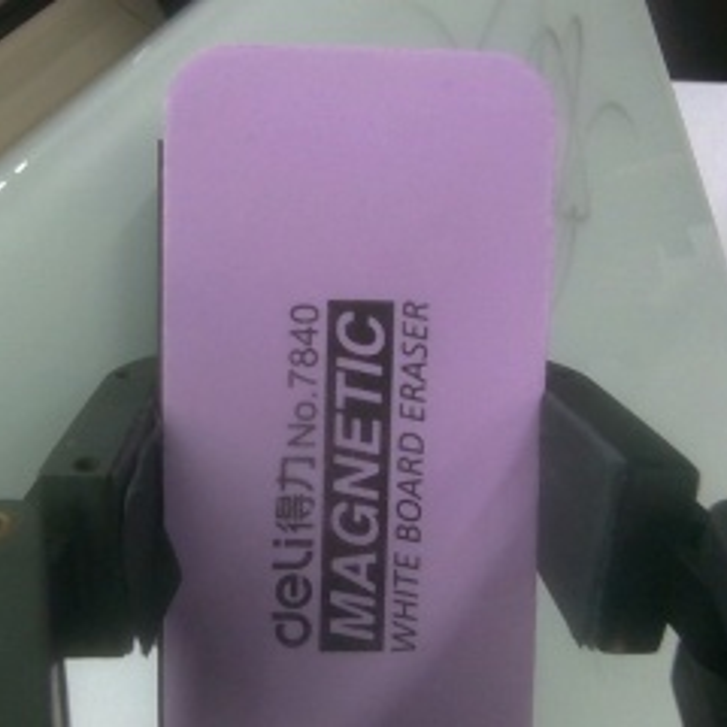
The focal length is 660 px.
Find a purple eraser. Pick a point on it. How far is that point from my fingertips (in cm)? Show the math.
Where the fingertips would meet: at (332, 407), depth: about 11.4 cm
Purple eraser: at (358, 159), depth: about 8.5 cm
Ahead = object depth - fingertip depth = 8.5 - 11.4 = -2.9 cm
Right of the fingertips: about 0.1 cm
Down from the fingertips: about -3.4 cm
Total distance = sqrt(ahead^2 + right^2 + down^2) = sqrt((-2.9)^2 + 0.1^2 + (-3.4)^2) = 4.5 cm
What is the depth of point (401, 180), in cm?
8.5
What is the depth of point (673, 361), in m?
0.215
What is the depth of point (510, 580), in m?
0.087
